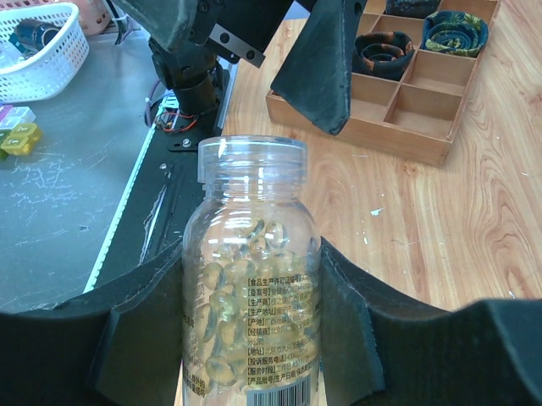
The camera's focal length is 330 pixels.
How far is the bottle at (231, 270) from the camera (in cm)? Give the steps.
Real size: about 4.4 cm
Endpoints: (183, 270), (317, 271)
Size in the image = sqrt((317 - 183)^2 + (271 - 270)^2) = 134 px
Distance from the camera = focal length * real size / size in the image = 330 * 4.4 / 134 = 10.8 cm
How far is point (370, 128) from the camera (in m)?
0.436
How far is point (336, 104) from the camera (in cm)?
16.0
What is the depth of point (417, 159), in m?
0.435
